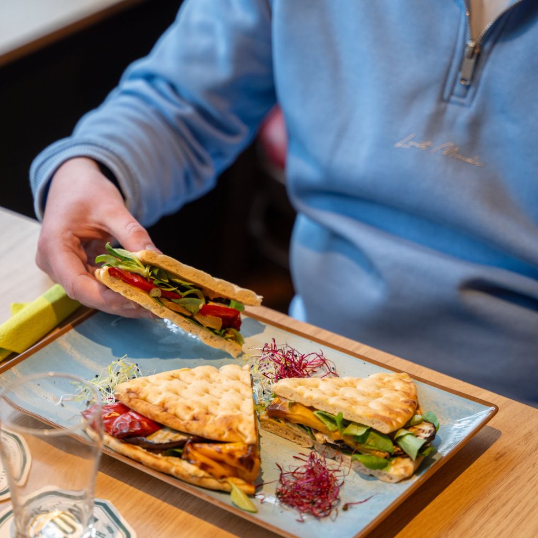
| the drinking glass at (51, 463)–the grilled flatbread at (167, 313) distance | 22.2 centimetres |
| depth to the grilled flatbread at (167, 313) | 90.6 centimetres |
